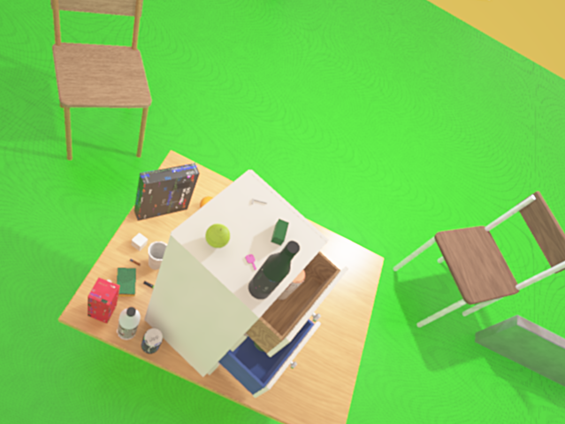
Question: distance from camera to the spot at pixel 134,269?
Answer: Approximately 1.70 meters.

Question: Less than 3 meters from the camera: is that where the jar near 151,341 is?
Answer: Yep.

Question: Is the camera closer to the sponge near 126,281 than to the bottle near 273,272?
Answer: Nope.

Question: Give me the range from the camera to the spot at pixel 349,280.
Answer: Approximately 2.05 meters.

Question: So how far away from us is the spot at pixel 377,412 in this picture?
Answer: Approximately 2.46 meters.

